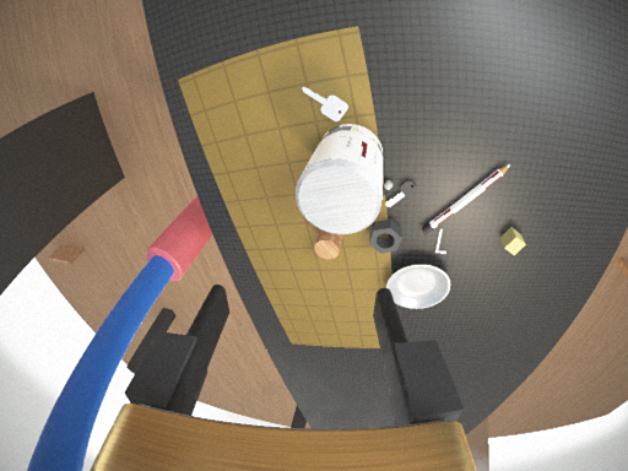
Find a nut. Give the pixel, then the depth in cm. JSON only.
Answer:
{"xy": [382, 242], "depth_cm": 38.0}

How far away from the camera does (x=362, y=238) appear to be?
395 millimetres

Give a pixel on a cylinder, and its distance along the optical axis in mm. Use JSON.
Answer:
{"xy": [328, 244], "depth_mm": 365}

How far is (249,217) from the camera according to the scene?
1.366ft

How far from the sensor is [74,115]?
1.00 metres

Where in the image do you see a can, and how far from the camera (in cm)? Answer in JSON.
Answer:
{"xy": [342, 180], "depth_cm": 22.6}

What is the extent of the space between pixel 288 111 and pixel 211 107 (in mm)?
101

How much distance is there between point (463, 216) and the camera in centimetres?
33.9

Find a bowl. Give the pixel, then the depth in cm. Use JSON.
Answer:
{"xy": [418, 286], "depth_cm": 42.2}

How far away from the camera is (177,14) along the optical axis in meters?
0.25

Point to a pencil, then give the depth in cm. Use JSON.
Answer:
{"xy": [465, 199], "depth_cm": 31.4}

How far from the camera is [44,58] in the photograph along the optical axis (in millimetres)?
970

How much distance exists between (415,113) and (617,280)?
198.2 centimetres

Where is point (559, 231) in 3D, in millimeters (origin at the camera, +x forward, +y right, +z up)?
(309, 352, 6)

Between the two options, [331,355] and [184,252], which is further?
[331,355]

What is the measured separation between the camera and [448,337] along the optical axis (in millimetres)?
497

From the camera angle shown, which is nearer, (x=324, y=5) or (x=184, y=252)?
(x=324, y=5)

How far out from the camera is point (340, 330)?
0.54 metres

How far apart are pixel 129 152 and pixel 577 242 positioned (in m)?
1.77

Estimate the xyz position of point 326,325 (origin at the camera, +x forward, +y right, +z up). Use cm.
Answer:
(54.3, 2.5, -17.5)

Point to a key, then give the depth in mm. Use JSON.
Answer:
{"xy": [329, 104], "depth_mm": 290}

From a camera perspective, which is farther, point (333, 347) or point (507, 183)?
point (333, 347)

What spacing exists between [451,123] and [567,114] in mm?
151
